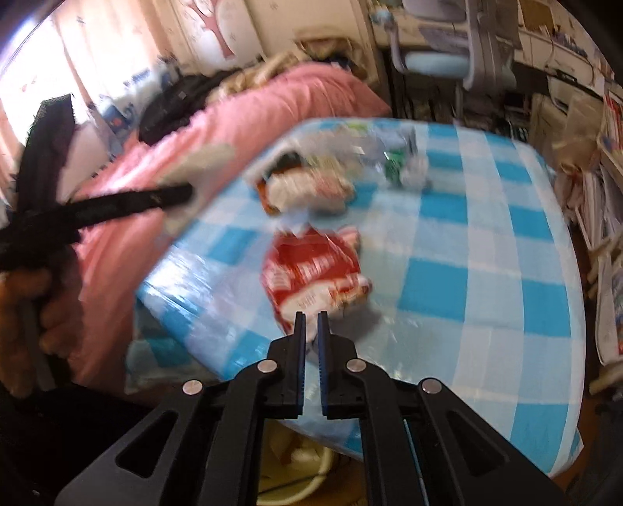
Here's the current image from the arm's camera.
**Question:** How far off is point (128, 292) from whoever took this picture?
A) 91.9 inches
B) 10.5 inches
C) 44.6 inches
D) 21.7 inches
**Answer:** B

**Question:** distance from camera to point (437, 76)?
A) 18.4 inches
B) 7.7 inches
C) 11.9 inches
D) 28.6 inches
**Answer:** A

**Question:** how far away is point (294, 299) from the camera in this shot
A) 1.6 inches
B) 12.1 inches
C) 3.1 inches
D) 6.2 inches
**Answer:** D

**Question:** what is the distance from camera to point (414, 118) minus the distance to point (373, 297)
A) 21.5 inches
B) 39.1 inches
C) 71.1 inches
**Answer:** B

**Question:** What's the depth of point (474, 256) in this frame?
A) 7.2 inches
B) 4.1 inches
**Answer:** A

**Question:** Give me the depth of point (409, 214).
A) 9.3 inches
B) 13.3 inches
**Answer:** A

